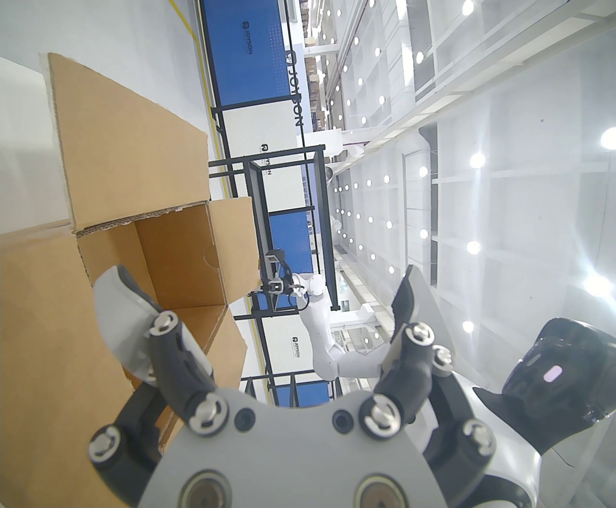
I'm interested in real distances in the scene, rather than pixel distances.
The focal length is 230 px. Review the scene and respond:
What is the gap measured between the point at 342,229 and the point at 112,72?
7136 mm

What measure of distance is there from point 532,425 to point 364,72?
312.93 inches

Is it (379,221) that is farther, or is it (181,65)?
(379,221)

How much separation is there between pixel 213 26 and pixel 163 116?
3621 millimetres

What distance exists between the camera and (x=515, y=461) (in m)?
0.335

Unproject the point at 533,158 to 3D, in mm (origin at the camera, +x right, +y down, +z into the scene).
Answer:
(3383, -1416, 2992)

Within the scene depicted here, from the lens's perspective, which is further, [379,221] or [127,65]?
[379,221]

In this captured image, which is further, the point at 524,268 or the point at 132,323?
the point at 524,268

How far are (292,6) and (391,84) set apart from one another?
3509mm

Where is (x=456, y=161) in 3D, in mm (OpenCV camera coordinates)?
(3070, -1825, 4227)

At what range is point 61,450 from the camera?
0.373 ft

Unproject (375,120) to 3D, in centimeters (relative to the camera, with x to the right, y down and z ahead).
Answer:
(220.4, -373.9, 613.0)

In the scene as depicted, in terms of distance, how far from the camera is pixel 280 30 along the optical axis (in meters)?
2.620

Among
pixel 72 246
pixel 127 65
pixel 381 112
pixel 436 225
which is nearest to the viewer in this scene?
pixel 72 246

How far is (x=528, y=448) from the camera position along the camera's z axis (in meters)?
0.355

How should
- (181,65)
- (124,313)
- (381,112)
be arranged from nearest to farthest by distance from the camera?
(124,313) < (181,65) < (381,112)

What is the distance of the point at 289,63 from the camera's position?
107.78 inches

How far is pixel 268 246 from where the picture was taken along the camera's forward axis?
1341 millimetres

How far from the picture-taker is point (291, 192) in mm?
3162

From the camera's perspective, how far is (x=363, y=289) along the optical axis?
23.337ft

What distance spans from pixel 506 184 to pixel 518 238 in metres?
0.862

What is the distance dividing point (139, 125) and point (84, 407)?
242mm

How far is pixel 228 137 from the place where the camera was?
9.926 ft
